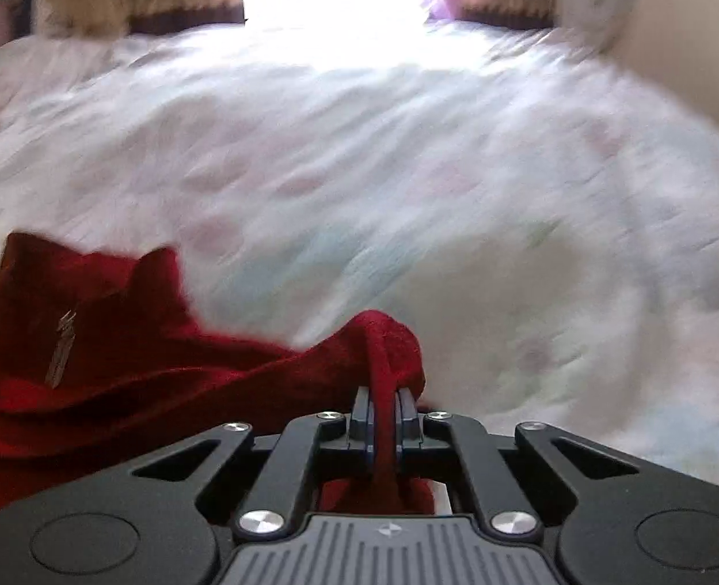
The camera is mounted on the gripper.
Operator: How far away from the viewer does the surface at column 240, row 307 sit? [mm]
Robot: Roughly 260 millimetres.
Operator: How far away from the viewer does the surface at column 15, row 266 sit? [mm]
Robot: Roughly 233 millimetres.
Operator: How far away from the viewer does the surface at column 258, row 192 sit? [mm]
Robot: Roughly 365 millimetres.
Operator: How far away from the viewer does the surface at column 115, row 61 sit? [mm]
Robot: Roughly 1014 millimetres.
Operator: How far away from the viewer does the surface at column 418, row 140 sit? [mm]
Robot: Roughly 453 millimetres.
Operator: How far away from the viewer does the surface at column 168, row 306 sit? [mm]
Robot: Roughly 235 millimetres.
